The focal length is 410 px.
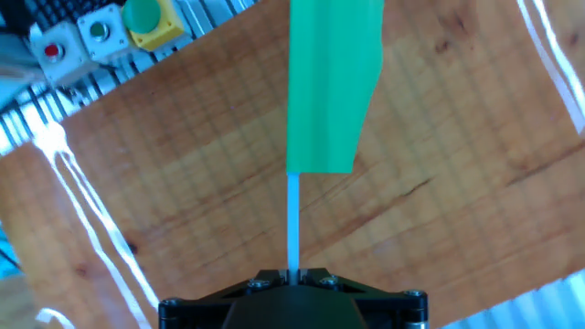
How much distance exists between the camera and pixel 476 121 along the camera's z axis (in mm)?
336

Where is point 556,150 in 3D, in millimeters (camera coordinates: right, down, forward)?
(212, -16, 337)

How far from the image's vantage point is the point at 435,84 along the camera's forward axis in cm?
33.4

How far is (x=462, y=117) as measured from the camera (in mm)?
335

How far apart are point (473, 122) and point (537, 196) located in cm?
8.1

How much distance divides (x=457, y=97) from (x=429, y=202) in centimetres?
8.8

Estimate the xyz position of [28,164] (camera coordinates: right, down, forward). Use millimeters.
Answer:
(-238, -5, 368)

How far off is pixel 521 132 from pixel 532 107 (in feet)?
0.070

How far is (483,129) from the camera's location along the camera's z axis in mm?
336

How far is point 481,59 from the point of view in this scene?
0.332m

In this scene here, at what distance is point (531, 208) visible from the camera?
0.342 metres

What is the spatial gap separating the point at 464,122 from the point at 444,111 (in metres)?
0.019

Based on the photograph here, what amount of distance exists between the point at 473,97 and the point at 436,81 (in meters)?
0.033

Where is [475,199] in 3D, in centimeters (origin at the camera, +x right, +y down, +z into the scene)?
(14.8, 2.4, 34.1)

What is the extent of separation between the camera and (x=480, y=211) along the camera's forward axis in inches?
13.47

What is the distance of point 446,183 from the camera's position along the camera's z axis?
340mm

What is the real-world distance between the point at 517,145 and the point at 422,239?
0.108m

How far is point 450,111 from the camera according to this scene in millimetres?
335
